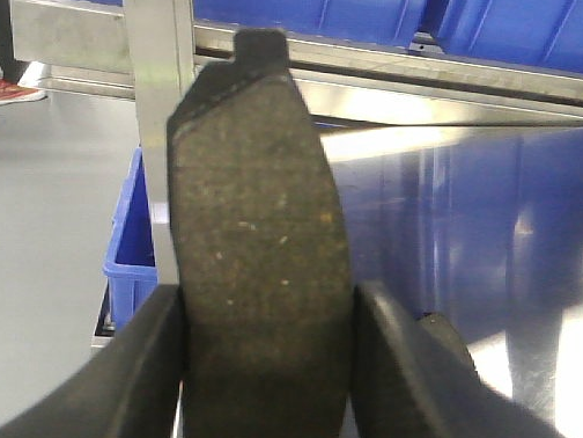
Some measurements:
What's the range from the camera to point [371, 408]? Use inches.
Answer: 3.9 inches
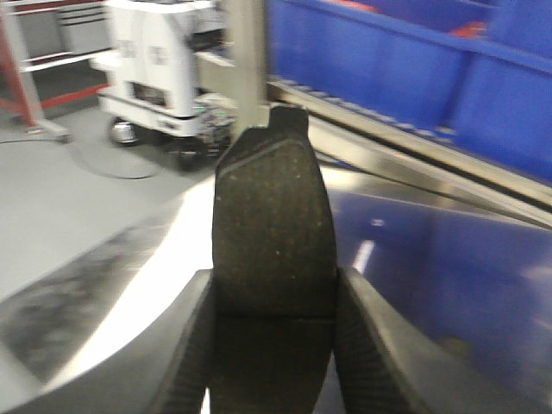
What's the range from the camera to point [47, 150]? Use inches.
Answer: 101.2 inches
